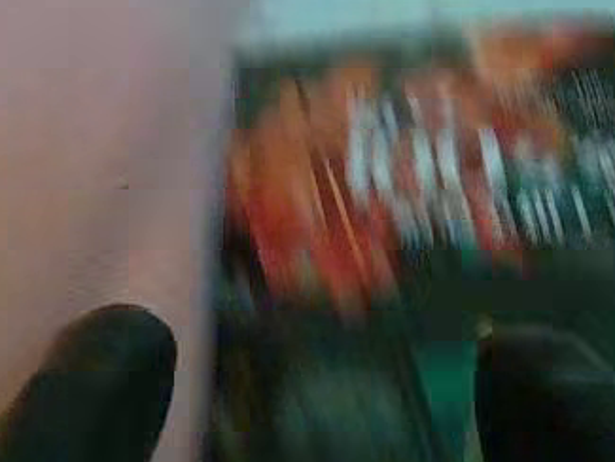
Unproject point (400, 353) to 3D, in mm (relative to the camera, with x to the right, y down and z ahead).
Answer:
(21, 28, 176)

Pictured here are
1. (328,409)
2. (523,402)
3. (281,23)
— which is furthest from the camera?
(281,23)

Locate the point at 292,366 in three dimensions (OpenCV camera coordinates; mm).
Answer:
(-3, 32, 178)

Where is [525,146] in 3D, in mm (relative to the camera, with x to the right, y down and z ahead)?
(57, -22, 206)

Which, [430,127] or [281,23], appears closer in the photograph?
[430,127]

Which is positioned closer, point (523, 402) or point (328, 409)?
point (523, 402)

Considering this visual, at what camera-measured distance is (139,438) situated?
8.1 cm

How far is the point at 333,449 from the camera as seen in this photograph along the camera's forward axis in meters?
0.167

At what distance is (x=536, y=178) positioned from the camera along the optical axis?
0.654 ft

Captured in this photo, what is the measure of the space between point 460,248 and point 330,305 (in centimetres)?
3.5

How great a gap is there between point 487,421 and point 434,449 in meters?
0.070

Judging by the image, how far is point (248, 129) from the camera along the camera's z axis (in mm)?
218

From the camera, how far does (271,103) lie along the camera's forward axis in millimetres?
223

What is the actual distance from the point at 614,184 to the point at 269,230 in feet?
0.286

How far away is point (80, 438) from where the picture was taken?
0.067 meters

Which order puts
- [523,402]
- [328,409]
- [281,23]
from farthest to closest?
[281,23]
[328,409]
[523,402]

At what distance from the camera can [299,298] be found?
0.187m

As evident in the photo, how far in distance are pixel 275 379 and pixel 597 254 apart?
0.082 meters

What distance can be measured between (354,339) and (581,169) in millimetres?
74

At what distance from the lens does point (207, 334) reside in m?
0.186

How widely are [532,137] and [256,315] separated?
3.45 inches

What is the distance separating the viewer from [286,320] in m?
0.184

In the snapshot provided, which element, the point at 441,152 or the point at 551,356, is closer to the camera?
the point at 551,356
